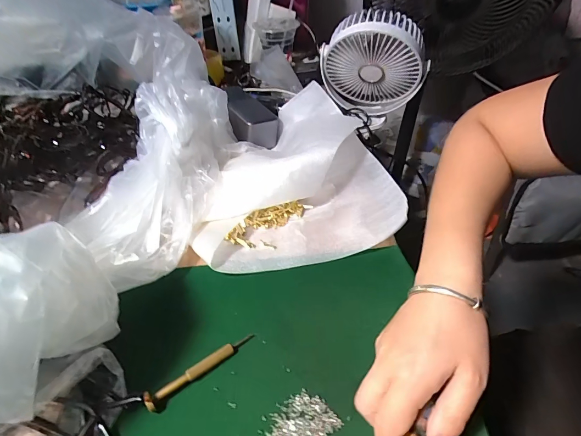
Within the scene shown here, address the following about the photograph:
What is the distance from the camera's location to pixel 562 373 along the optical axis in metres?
0.320

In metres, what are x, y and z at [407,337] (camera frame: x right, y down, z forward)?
(0.079, 0.081, 0.225)

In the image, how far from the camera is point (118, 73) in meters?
0.550

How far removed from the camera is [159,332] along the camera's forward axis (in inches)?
12.09

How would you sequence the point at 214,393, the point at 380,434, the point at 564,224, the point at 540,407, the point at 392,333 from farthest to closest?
the point at 564,224 → the point at 540,407 → the point at 214,393 → the point at 392,333 → the point at 380,434

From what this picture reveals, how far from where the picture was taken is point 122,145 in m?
0.510

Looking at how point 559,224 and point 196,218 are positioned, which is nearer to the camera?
point 196,218

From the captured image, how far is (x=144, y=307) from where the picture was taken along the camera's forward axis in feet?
1.051

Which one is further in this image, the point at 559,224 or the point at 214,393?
the point at 559,224

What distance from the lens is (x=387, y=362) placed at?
22.2 centimetres

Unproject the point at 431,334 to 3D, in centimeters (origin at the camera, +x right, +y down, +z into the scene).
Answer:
(9.2, 7.6, 21.7)

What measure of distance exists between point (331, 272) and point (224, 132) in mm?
249

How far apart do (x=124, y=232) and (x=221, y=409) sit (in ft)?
0.630

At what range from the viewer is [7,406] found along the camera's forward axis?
19.3 centimetres

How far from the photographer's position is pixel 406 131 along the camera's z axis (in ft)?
3.891

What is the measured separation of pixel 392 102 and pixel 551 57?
107.6 centimetres

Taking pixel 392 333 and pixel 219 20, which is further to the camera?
pixel 219 20

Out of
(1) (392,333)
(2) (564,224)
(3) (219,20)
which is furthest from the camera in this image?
(2) (564,224)

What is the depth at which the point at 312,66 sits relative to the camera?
0.698 m

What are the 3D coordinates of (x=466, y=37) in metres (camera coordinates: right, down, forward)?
(0.415, -0.426, 0.786)

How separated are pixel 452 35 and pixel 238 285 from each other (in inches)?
31.75

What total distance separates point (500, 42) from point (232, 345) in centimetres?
94.2

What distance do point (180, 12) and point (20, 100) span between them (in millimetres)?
298
